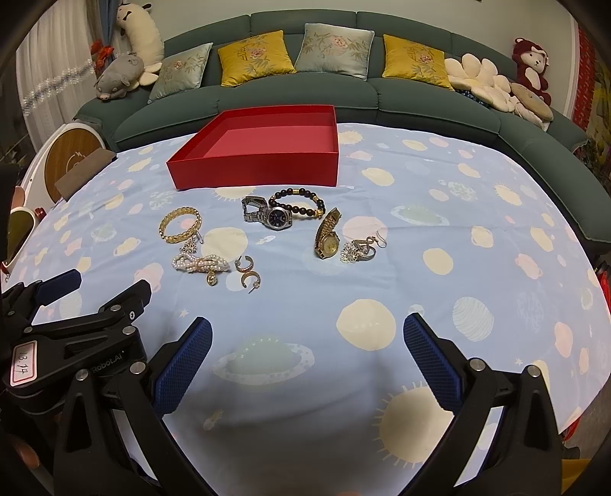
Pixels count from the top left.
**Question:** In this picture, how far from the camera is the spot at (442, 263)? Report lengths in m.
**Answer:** About 0.209 meters.

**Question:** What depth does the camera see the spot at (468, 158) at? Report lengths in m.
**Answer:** About 0.366 meters from the camera.

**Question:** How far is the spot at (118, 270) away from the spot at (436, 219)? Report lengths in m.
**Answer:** Approximately 0.389 meters.

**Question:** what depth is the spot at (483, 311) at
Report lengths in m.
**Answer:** 0.169 meters from the camera.

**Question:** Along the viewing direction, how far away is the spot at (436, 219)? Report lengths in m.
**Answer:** The spot at (436, 219) sits about 0.250 meters away.

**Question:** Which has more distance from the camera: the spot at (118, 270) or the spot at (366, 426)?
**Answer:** Looks like the spot at (118, 270).

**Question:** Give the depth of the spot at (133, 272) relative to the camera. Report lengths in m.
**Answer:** It's roughly 0.214 meters from the lens.

